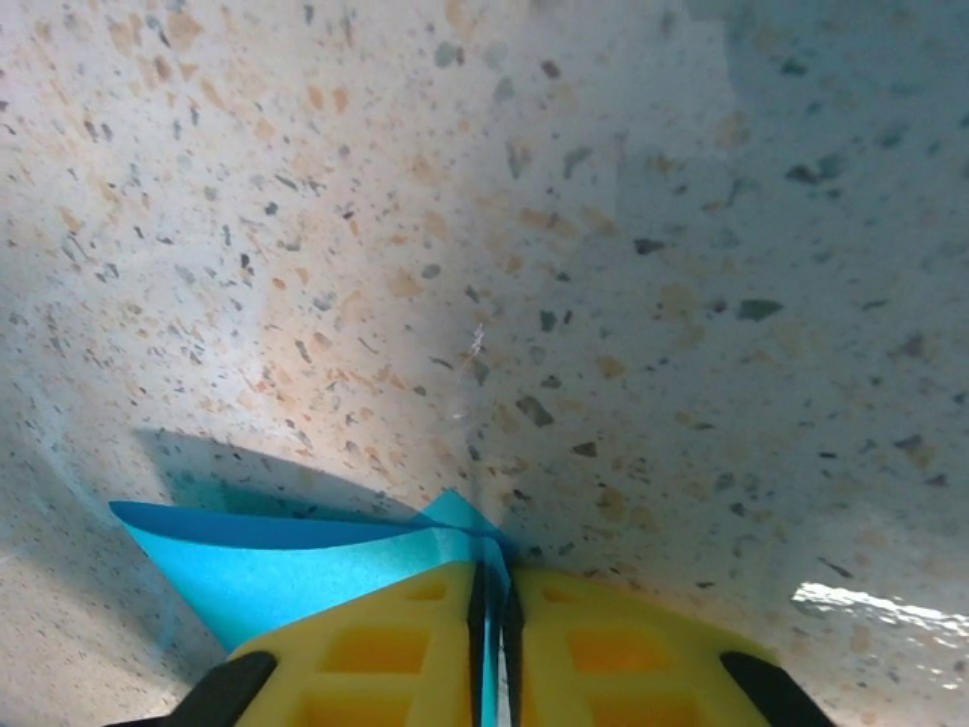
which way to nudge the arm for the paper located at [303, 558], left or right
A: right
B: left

B

